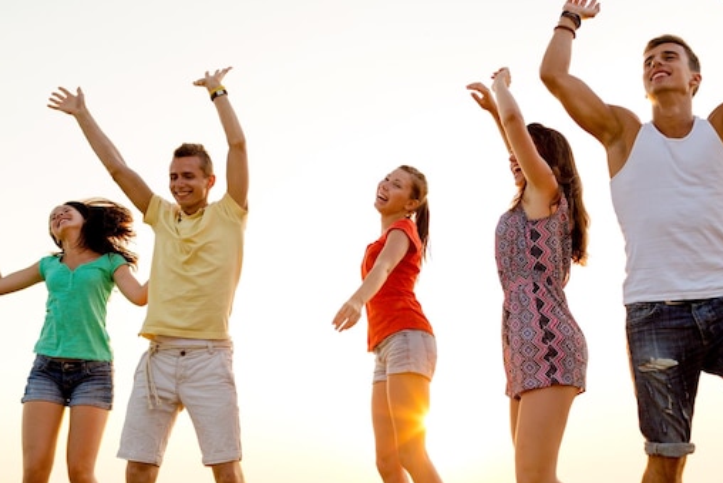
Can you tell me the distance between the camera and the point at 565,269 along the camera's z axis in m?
5.54

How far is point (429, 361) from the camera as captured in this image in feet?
22.0

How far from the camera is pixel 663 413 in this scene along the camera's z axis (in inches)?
186

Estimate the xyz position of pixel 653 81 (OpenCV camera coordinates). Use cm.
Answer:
(154, -84, 513)

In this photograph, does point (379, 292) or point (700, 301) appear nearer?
point (700, 301)

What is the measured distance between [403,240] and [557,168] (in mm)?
1568

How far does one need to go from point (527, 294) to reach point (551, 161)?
2.63 ft

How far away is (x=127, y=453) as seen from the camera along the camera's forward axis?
20.2ft

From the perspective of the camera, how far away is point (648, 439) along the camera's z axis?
477 cm

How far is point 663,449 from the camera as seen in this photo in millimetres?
4703

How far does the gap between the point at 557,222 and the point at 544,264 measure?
0.81 feet

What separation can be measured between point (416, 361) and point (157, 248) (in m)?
1.90

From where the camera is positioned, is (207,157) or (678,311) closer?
(678,311)

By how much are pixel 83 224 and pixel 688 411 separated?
4908 millimetres

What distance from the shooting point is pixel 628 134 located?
16.9 ft

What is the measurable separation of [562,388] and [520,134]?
1333 millimetres

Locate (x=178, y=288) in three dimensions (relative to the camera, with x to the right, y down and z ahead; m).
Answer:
(-1.18, 0.30, 6.41)

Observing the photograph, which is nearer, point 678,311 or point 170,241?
point 678,311

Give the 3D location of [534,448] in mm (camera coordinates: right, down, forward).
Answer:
(858, 1024, 4893)

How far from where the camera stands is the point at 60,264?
7605mm

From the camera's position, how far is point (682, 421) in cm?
472
